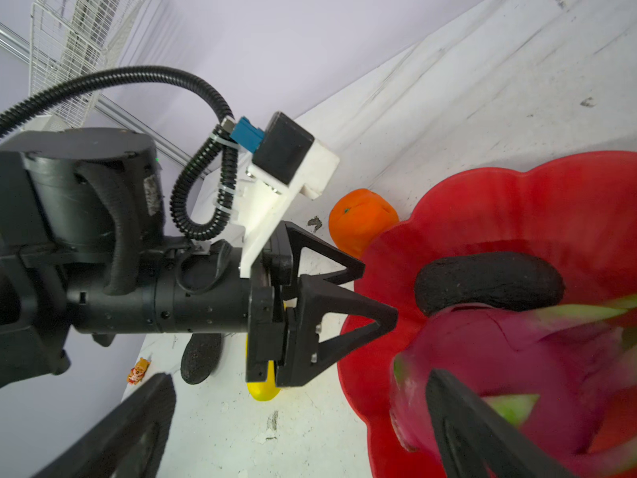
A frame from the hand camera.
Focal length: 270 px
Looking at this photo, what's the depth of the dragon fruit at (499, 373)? 14.9 cm
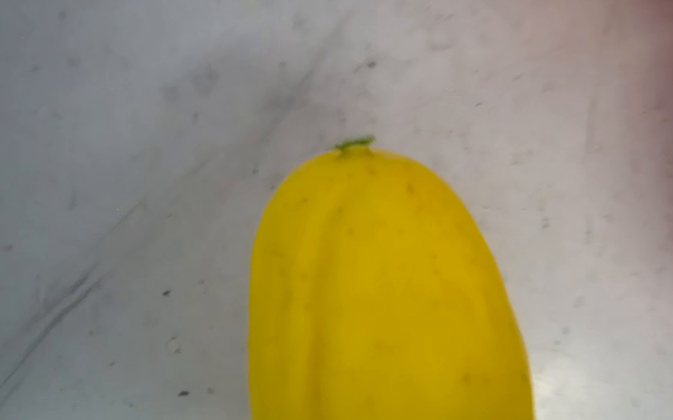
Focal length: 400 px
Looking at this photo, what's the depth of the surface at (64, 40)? 12.7 cm
